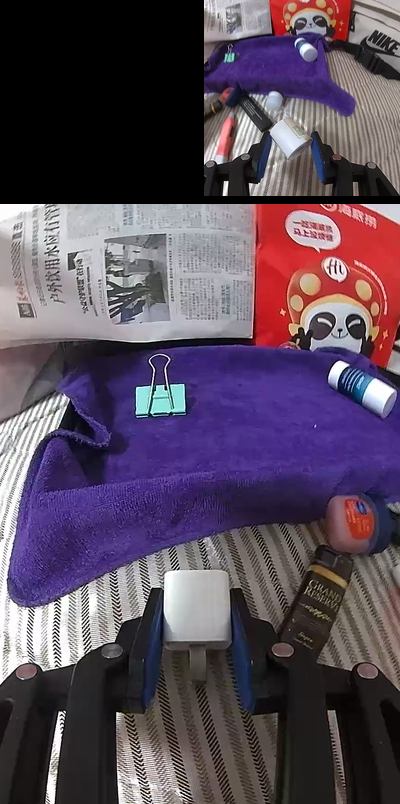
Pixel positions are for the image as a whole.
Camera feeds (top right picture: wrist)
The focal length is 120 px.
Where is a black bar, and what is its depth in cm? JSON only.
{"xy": [255, 113], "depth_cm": 17.1}
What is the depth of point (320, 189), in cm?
10.5
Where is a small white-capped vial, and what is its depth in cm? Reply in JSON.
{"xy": [275, 100], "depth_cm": 17.0}
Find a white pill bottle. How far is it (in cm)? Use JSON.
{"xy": [290, 139], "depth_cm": 9.6}
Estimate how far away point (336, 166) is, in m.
0.066
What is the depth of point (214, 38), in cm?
28.0
